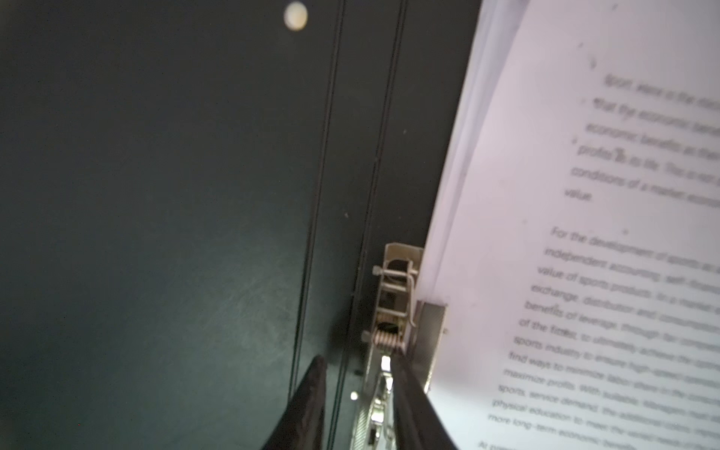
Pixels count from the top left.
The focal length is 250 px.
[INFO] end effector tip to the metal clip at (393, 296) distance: 2.9 cm
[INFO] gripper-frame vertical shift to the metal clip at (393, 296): 2.1 cm up
